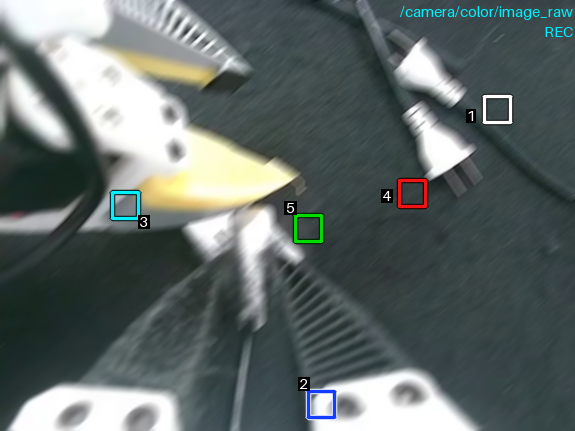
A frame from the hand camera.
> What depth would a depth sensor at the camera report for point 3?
Measured from the camera, point 3 is 94 millimetres away.
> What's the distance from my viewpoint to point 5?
Along the camera's viewing axis, point 5 is 199 millimetres out.
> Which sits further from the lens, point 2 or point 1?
Of point 1 and point 2, the more remote from the camera is point 1.
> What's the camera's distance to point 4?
In this image, the depth of point 4 is roughly 214 millimetres.
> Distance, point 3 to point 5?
The real-world distance between point 3 and point 5 is approximately 117 millimetres.
